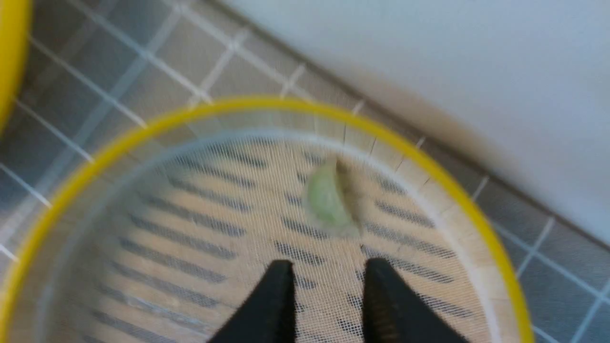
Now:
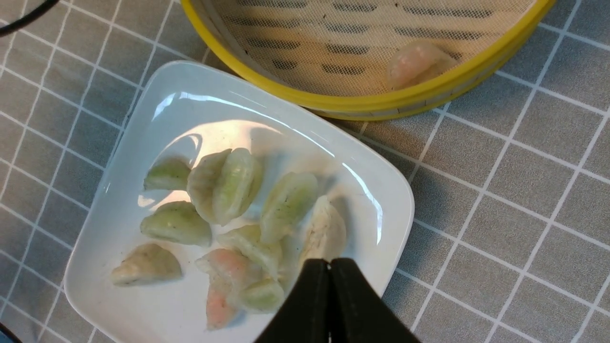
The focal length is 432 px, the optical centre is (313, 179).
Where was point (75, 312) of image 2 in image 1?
out of view
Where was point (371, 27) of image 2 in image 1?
out of view
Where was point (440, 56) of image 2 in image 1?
out of view
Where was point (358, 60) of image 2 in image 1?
out of view
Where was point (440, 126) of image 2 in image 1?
out of view
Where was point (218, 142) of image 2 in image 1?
out of view
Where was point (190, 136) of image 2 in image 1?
out of view
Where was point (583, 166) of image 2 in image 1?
out of view
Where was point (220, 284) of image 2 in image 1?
out of view
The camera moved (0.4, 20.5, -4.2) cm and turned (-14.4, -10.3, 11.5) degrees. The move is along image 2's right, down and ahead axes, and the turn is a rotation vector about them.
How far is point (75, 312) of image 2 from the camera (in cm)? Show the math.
In image 1: out of view, so can't triangulate
Estimated depth ≈ 41.0 cm
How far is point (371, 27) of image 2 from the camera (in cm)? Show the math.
In image 1: out of view, so can't triangulate
Estimated depth ≈ 30.4 cm
